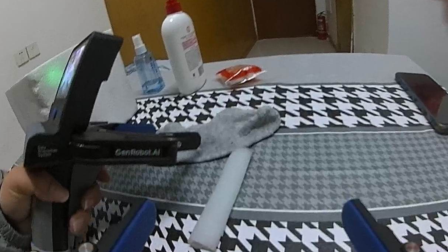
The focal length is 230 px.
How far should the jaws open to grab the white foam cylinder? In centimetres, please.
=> 2.2 cm, roughly.
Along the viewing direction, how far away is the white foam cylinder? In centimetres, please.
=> Approximately 18.4 cm.
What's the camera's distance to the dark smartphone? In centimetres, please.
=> Depth: 23.9 cm.
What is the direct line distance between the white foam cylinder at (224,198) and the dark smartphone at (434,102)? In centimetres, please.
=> Straight line: 30.8 cm.
